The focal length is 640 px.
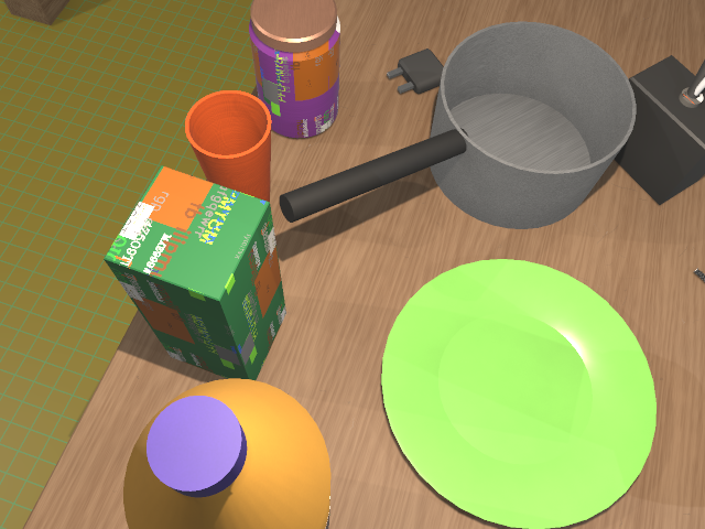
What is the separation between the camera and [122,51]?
1.634 meters

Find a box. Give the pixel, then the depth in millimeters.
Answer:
(203, 272), 373 millimeters

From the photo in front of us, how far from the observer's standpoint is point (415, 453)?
49.7 centimetres

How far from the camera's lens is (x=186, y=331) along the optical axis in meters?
0.448

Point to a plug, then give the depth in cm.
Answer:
(419,72), 66.7 cm

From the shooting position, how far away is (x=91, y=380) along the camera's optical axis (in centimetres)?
125.3

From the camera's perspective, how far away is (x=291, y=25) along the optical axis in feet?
1.753

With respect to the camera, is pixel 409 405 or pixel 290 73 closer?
pixel 409 405

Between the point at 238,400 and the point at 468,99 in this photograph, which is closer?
the point at 238,400

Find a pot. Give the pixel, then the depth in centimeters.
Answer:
(514, 118), 66.0 centimeters

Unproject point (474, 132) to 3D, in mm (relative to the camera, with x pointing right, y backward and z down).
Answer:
(123, -650, -133)

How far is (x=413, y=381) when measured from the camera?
1.722 feet

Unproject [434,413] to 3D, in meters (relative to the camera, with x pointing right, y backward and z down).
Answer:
(0.066, -0.517, 0.120)

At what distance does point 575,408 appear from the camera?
527 mm

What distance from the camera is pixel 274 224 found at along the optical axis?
23.57 inches

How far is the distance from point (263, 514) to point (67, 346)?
46.29 inches

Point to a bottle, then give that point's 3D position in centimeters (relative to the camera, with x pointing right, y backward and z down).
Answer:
(229, 463), at (-3.9, -20.2, 6.3)

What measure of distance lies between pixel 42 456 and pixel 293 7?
3.304 feet

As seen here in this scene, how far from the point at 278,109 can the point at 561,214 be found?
0.926ft

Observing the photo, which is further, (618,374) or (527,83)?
(527,83)

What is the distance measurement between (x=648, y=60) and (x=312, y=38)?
0.403m
